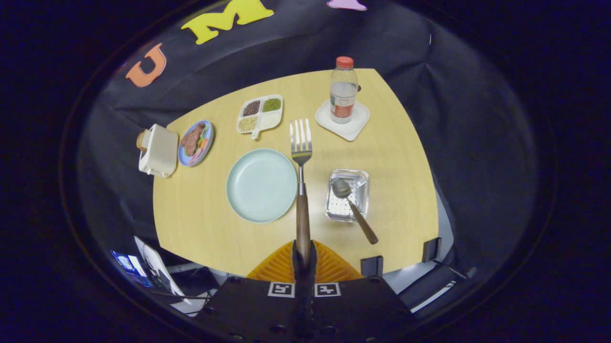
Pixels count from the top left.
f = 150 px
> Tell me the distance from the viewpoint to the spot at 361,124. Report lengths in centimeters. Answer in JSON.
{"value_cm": 39}
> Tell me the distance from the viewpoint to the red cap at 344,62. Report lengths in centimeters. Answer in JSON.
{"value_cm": 20}
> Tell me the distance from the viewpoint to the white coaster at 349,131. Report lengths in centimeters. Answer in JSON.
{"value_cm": 39}
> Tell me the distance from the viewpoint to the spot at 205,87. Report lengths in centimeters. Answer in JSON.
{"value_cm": 50}
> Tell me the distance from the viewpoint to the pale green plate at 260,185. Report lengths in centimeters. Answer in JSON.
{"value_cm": 39}
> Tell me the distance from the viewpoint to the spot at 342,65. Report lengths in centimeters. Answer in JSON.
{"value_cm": 21}
